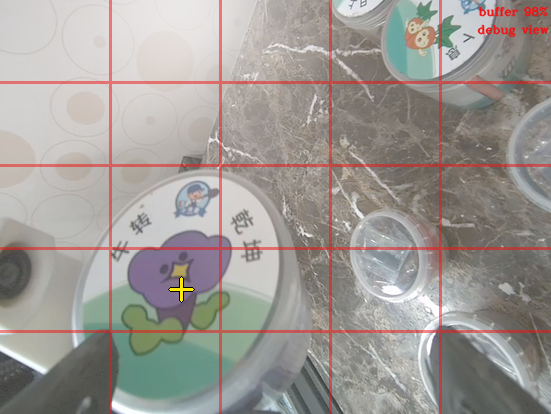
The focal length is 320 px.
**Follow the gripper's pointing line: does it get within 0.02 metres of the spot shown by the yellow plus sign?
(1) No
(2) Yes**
(1) No

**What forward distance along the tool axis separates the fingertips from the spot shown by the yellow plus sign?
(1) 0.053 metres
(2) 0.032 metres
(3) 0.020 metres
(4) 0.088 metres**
(2) 0.032 metres

